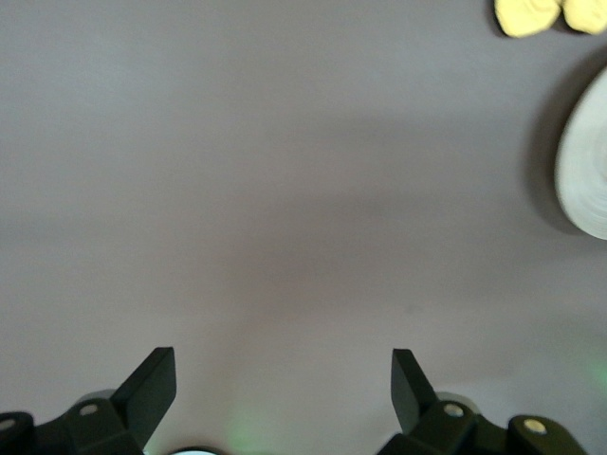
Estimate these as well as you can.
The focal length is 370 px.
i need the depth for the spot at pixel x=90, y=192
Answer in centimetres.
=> 46.5
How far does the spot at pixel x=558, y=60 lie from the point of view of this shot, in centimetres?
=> 51.4
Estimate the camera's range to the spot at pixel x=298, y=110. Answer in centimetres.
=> 47.4
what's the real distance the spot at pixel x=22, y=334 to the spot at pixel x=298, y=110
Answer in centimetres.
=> 49.5
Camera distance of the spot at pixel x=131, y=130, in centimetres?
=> 44.8
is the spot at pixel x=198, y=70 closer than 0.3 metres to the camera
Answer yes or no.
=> No
